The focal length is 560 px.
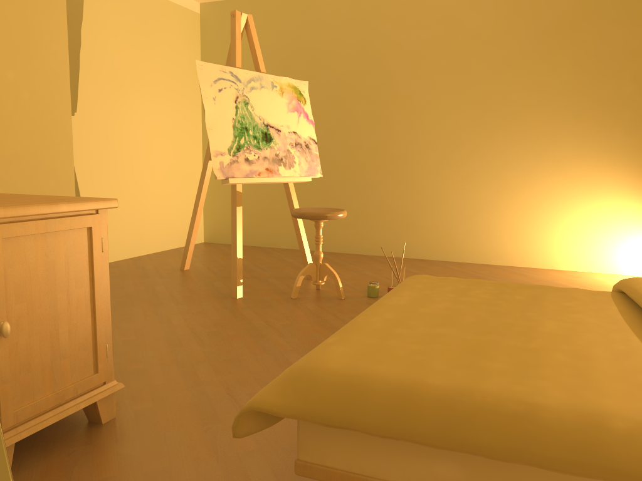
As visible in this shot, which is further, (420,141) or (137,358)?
(420,141)

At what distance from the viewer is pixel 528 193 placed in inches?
179

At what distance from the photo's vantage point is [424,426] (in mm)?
1001

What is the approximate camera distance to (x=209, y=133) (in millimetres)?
3320

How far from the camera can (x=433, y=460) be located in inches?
42.2

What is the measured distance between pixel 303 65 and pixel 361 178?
1.19m

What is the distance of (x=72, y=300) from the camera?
5.35ft

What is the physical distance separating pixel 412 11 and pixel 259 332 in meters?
3.30

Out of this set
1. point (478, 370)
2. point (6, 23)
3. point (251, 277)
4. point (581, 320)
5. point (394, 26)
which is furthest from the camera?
point (394, 26)

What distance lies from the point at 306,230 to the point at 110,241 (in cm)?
178

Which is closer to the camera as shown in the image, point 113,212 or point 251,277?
point 251,277

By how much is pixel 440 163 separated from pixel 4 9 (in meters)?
3.50

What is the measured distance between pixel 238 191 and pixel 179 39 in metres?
2.50

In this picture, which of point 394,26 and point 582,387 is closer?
point 582,387

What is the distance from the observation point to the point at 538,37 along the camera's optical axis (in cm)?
438

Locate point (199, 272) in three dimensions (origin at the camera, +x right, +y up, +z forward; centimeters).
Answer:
(-93, -25, 423)

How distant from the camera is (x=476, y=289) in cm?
186

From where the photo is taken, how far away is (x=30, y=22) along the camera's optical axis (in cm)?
221

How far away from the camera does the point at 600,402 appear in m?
0.98

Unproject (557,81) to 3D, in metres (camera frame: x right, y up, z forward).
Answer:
(1.86, 1.25, 4.37)

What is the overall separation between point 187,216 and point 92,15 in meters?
2.01

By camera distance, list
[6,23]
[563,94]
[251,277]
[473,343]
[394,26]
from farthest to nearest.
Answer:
1. [394,26]
2. [563,94]
3. [251,277]
4. [6,23]
5. [473,343]

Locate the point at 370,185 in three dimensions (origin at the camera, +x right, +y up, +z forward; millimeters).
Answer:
(448, 505, 5064)
